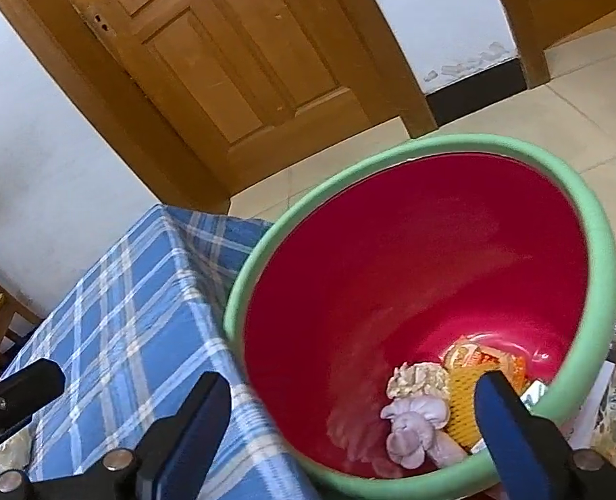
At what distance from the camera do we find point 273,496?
5.98 inches

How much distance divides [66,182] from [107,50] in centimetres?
51.4

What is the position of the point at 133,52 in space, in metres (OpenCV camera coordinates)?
(-0.659, -0.730, 1.315)

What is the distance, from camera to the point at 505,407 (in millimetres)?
87

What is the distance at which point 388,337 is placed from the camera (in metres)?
0.407

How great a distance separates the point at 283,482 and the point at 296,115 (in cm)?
147.1

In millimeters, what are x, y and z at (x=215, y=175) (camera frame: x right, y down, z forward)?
(-388, -311, 1676)

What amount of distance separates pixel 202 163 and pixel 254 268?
4.722 feet

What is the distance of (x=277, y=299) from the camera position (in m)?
0.314

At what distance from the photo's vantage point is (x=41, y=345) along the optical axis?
433 mm

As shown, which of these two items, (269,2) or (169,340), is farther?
(269,2)

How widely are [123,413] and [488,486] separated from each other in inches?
9.04

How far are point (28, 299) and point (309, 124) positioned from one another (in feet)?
5.359

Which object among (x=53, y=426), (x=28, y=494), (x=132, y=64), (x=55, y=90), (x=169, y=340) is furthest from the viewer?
(x=132, y=64)

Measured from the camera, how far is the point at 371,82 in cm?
139.3

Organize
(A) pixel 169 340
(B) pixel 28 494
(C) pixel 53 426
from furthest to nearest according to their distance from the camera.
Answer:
(C) pixel 53 426 → (A) pixel 169 340 → (B) pixel 28 494

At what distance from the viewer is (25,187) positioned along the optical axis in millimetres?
1383

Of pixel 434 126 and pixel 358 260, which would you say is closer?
pixel 358 260

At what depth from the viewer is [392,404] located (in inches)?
15.11

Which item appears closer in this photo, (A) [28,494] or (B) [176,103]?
(A) [28,494]

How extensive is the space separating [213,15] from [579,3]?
1.429 meters

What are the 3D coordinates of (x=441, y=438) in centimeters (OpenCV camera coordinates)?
(12.2, 17.5, 34.3)

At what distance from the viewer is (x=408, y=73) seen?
3.798 feet
